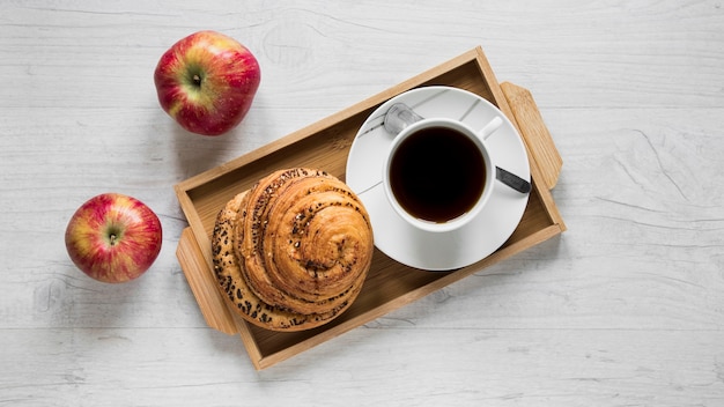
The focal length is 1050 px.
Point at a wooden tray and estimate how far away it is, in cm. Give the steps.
Position in the image: (334, 158)
Edges: (189, 280), (546, 131)
Size in the image = sqrt((546 - 189)**2 + (280 - 131)**2) = 387 px
Physical size ~ 31.0 cm
Depth = focal length * physical size / size in the image = 1050 * 31.0 / 387 = 84.1 cm
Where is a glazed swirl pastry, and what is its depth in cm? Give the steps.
Position in the image: (293, 250)
Edges: (238, 312), (346, 185)
Size in the image = sqrt((346 - 238)**2 + (312 - 185)**2) = 167 px
Physical size ~ 12.3 cm
Depth = focal length * physical size / size in the image = 1050 * 12.3 / 167 = 77.3 cm
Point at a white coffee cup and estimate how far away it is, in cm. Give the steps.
Position in the image: (438, 172)
Edges: (421, 229), (455, 120)
Size in the image = sqrt((455 - 421)**2 + (229 - 120)**2) = 114 px
Physical size ~ 8.6 cm
Depth = focal length * physical size / size in the image = 1050 * 8.6 / 114 = 79.2 cm
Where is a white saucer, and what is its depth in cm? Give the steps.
Position in the image: (438, 242)
Edges: (415, 89), (459, 267)
Size in the image = sqrt((459 - 415)**2 + (267 - 89)**2) = 183 px
Physical size ~ 14.2 cm
Depth = focal length * physical size / size in the image = 1050 * 14.2 / 183 = 81.5 cm
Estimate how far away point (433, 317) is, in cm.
86.6
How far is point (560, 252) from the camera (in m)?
0.871
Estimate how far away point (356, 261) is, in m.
0.760
